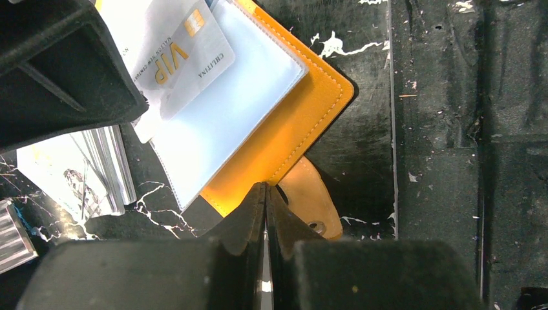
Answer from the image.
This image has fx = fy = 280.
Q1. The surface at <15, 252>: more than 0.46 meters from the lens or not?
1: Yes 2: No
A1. 2

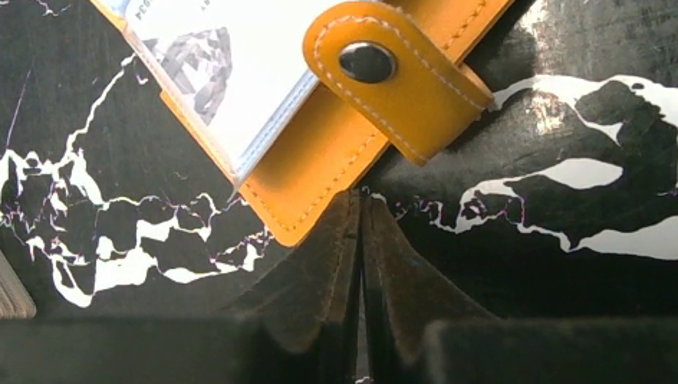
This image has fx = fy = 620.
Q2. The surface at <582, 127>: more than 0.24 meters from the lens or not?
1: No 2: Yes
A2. 1

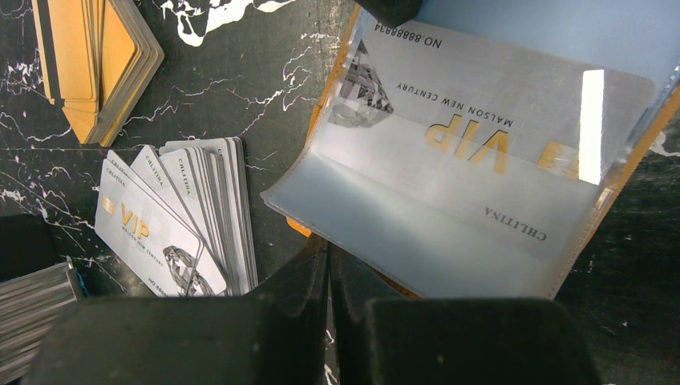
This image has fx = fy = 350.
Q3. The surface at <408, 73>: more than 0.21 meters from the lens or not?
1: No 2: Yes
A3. 1

